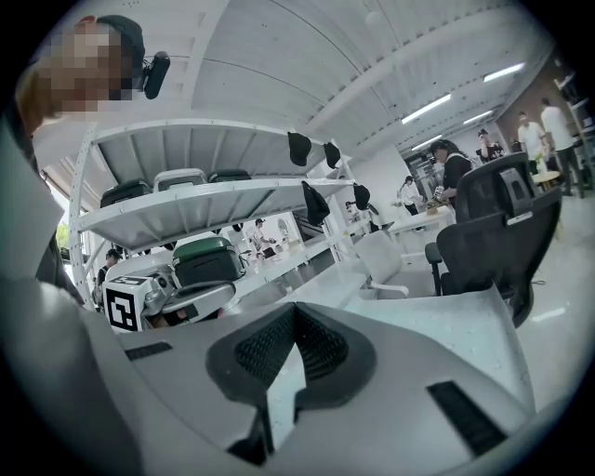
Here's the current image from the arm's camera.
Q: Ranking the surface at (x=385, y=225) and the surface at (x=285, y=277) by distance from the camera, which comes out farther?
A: surface at (x=385, y=225)
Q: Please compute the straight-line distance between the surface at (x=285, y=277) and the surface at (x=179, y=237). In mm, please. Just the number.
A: 2941
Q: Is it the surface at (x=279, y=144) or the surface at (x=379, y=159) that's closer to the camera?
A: surface at (x=279, y=144)
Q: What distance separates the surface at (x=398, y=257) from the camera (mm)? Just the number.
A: 1136
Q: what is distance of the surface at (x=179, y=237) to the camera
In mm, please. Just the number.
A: 835
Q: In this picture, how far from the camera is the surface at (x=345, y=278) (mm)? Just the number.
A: 1163
